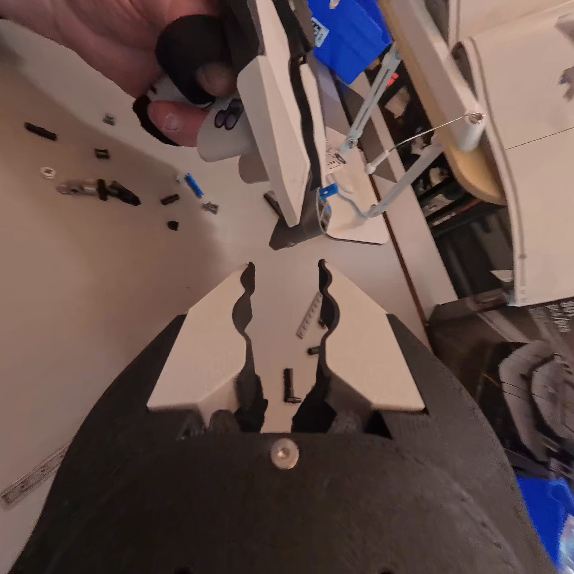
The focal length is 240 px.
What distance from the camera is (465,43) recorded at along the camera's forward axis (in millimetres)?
208

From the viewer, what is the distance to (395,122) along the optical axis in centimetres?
215.9

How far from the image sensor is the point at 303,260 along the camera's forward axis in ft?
0.948

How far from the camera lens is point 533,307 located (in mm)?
294

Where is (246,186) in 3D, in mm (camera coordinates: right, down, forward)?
(-47, -116, 279)

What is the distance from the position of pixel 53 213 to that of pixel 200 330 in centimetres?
17.0

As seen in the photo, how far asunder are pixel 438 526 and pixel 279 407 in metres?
0.186

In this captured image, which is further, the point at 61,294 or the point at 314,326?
the point at 314,326

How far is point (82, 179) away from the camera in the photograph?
0.607 ft

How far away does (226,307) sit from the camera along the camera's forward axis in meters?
0.095

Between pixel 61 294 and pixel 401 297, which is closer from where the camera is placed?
pixel 61 294

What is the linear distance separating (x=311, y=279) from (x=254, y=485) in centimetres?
24.9

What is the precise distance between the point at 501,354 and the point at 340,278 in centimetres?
34.2

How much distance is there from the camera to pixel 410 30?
0.819ft

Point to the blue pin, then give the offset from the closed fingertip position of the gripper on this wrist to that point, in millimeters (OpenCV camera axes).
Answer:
[327,190], offset (19, -31, -38)

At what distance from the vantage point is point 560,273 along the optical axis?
0.209 meters

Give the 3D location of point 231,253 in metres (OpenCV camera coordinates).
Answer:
(-0.055, -0.034, 0.238)

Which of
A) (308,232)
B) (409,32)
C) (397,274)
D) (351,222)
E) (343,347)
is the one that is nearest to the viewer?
(343,347)
